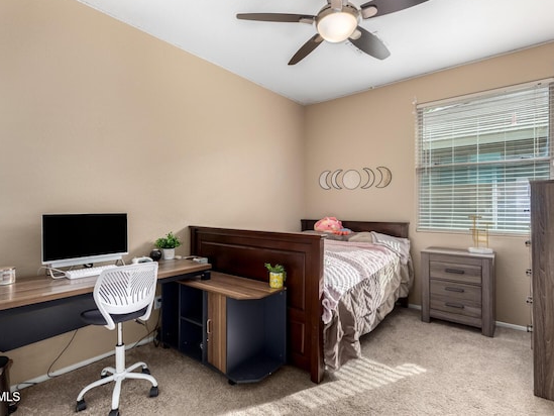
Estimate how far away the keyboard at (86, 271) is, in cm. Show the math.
Edges: (64, 274), (114, 267)
True span ≈ 35.8 cm
Span in the image = √((114 − 64)² + (274 − 267)²) = 50 px
Focal length ≈ 290 px
Depth = focal length × true span / span in the image = 290 × 35.8 / 50 = 207.6 cm
